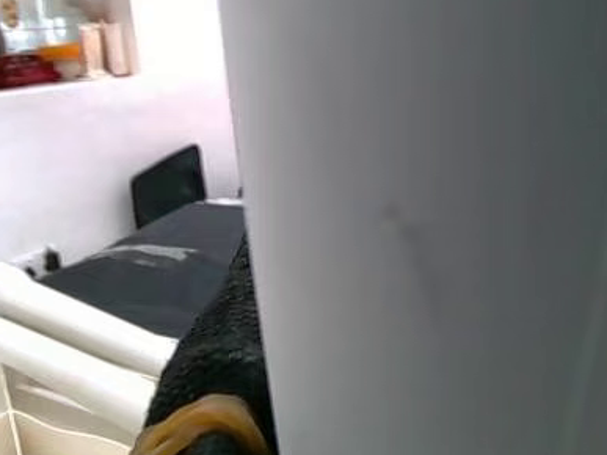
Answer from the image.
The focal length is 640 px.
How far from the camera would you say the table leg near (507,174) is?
4.7 cm

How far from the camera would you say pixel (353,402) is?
6.4 cm

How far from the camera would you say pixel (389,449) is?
6.5 cm

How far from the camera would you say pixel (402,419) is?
6.2 cm

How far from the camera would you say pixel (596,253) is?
4.9 cm

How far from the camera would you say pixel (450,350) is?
5.7 cm

